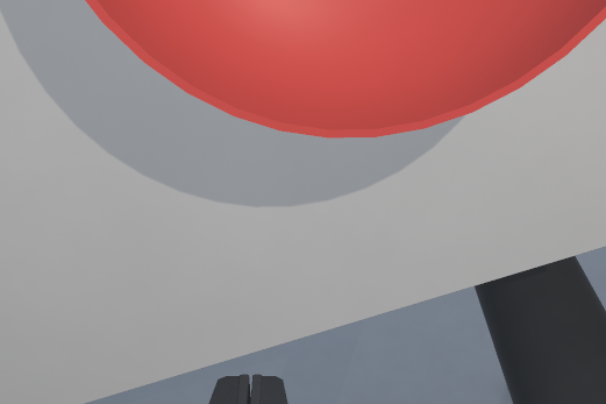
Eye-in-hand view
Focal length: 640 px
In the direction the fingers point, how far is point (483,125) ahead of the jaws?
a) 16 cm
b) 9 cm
a) 16 cm
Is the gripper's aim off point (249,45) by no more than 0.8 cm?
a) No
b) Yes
a) No
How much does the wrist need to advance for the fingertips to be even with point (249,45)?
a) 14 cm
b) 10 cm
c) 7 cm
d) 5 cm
a) 14 cm
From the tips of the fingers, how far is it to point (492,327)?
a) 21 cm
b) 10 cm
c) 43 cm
c) 43 cm
